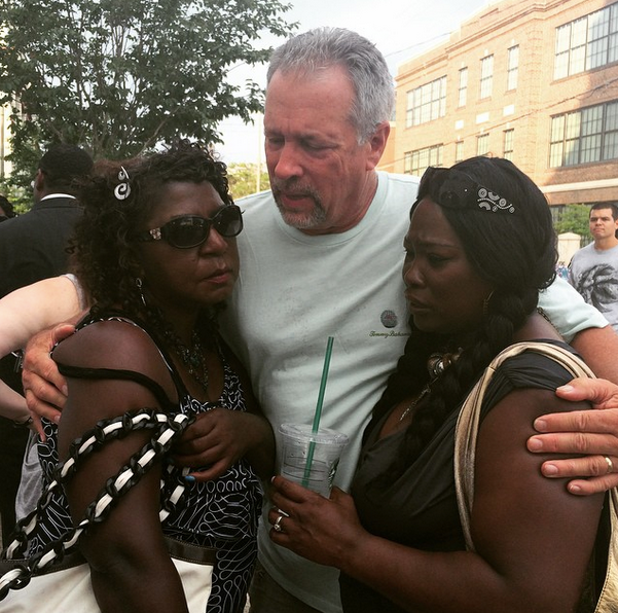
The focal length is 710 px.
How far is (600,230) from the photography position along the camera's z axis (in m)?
7.54

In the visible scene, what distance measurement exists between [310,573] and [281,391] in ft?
1.99

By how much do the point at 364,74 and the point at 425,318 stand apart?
0.91 meters

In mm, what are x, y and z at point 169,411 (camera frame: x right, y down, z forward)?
(-345, 260, 1745)

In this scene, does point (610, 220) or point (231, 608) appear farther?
point (610, 220)

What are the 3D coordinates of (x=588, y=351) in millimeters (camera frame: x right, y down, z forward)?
(815, 130, 2059)

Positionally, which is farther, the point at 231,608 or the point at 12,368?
the point at 12,368

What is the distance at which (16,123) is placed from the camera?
12055 millimetres

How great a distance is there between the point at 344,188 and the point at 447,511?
1126 mm

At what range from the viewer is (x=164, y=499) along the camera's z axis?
1.72m

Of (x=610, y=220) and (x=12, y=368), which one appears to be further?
(x=610, y=220)

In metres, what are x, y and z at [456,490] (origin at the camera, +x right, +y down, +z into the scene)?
(0.35, 0.43, 1.66)

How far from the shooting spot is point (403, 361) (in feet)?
7.17

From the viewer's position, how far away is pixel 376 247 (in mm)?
2412

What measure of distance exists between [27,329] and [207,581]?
1.05m

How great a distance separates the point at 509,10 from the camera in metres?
29.6

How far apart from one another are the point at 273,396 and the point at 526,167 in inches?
1100

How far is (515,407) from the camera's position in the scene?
1567 millimetres

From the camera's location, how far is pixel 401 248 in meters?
2.40

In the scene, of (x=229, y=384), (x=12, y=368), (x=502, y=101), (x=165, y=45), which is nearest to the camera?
(x=229, y=384)

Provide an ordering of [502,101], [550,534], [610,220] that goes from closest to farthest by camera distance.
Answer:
1. [550,534]
2. [610,220]
3. [502,101]

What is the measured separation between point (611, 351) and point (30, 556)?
1650 mm

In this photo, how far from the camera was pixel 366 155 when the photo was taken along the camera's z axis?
8.00ft
